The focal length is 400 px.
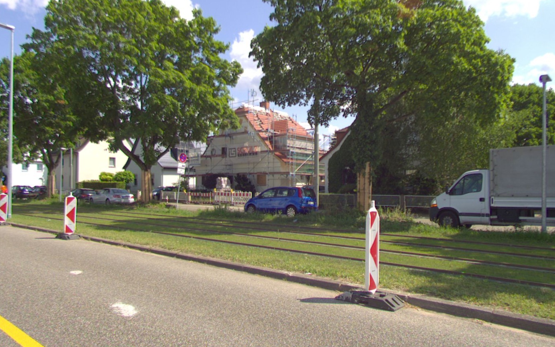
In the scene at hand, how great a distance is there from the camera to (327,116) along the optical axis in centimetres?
1879

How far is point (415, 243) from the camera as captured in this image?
10.6m

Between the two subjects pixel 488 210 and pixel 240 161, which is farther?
pixel 240 161

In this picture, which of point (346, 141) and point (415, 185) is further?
point (346, 141)

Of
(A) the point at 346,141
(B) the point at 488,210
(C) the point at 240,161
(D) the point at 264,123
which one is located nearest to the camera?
(B) the point at 488,210

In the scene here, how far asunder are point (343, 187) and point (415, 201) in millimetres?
5993

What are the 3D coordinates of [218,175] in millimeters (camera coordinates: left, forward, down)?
(6032, 40693, 185)

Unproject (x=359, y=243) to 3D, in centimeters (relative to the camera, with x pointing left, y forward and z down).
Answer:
(-219, 1075, 184)

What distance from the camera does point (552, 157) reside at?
1236 centimetres

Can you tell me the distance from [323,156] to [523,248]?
99.4 ft

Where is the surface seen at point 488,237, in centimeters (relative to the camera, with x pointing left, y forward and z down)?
(-606, 1160, 180)

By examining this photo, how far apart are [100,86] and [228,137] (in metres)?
17.3

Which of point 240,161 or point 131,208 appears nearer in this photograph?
point 131,208

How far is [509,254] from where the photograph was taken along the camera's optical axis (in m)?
9.02

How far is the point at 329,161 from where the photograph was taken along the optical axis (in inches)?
1327

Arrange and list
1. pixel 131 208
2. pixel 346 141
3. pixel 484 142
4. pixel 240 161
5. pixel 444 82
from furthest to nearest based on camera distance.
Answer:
pixel 240 161 → pixel 346 141 → pixel 131 208 → pixel 484 142 → pixel 444 82

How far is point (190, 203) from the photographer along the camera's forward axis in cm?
3605

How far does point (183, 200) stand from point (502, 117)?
28.9 metres

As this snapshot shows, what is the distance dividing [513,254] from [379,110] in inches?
468

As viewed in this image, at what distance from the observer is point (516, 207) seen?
12855 millimetres

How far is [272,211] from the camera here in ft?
64.2

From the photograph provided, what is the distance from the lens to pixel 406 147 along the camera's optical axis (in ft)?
79.5

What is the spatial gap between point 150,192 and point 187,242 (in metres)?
17.8
